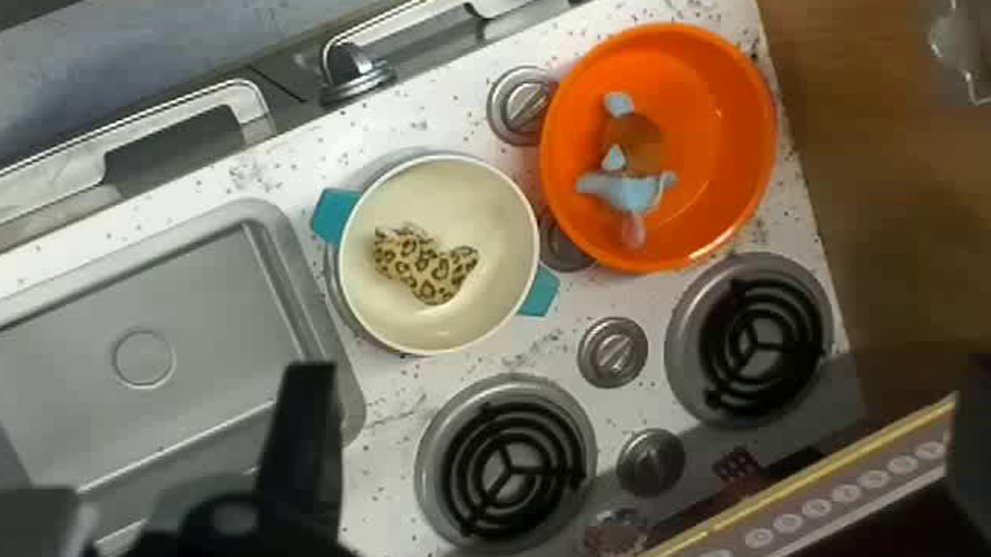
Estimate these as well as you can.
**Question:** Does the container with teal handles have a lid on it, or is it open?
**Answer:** It is open, with no lid on it.

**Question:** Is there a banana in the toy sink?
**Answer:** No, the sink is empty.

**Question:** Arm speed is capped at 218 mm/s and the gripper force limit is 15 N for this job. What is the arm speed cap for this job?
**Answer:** The arm speed is capped at 218 mm/s.

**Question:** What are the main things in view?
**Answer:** A toy stove with burners and knobs, a sink, a faucet, a pot, an orange bowl, a leopard-print item, a blue and brown toy, and dark gripper fingers.

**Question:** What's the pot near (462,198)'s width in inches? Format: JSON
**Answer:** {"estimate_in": 5.2}

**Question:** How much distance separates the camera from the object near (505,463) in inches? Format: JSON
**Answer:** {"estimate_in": 32.4}

